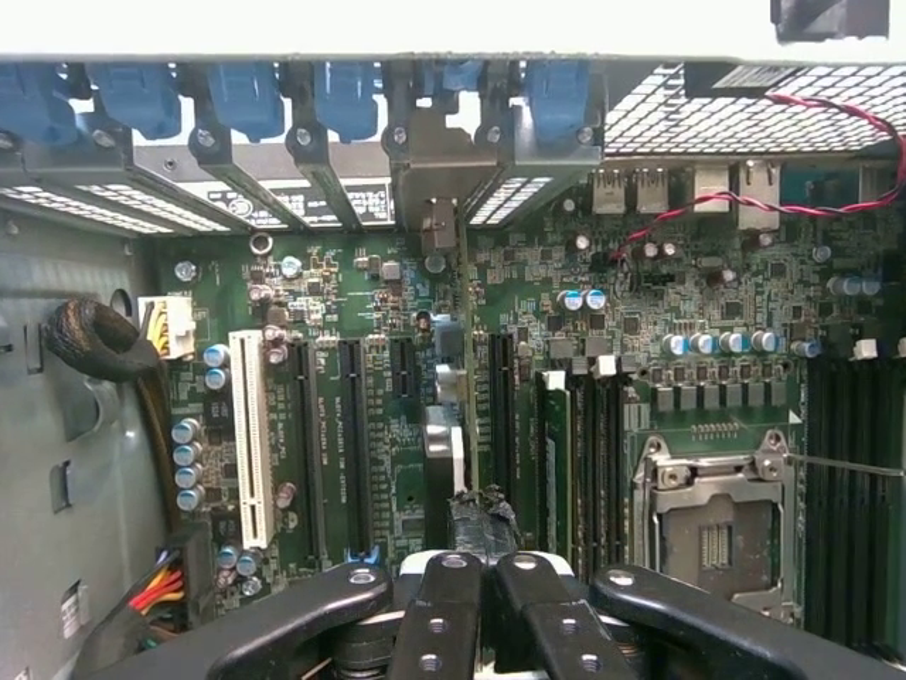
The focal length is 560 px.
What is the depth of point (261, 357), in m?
0.221
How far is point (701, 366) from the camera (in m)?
0.242
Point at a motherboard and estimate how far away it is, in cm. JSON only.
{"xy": [615, 381], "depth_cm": 23.3}
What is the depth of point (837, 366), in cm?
24.3
